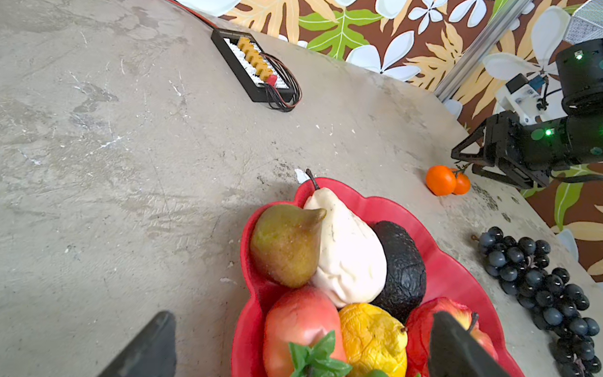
3D dist pixel (x=39, y=247) to pixel (x=102, y=332) - 6.6 cm
estimated depth of pixel (x=462, y=226) - 50.9 cm
depth to pixel (x=512, y=2) - 76.8 cm
pixel (x=102, y=332) observed depth - 21.6 cm
depth diff pixel (x=541, y=258) - pixel (x=198, y=286) - 18.3 cm
